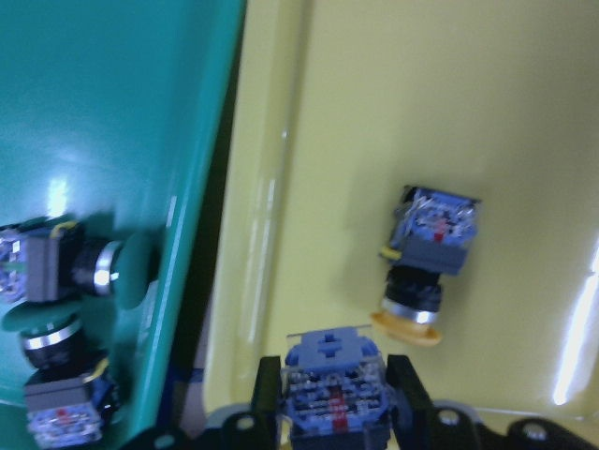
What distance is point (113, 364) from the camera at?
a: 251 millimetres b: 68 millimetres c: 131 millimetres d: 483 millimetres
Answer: a
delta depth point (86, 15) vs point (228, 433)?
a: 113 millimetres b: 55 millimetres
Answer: a
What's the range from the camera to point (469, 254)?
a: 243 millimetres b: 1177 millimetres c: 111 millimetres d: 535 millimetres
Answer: a
